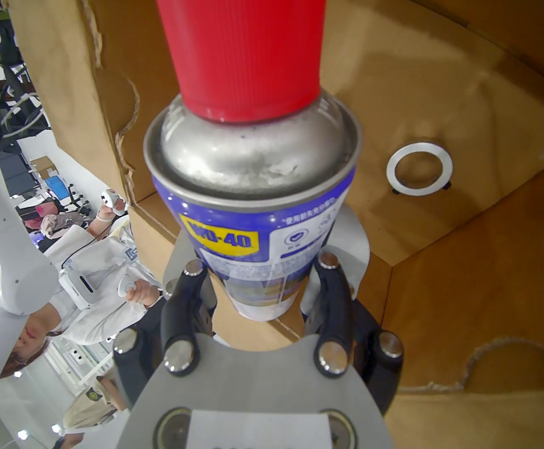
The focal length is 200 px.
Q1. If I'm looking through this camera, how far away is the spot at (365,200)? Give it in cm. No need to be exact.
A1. I'd say 23 cm.

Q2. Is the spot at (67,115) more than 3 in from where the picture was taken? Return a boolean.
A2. true

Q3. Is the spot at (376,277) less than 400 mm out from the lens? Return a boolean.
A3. true

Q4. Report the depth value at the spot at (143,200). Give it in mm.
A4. Maybe 216 mm.

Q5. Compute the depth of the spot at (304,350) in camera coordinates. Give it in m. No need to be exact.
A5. 0.06 m or so.

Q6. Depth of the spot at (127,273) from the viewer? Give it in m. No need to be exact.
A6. Around 0.83 m.

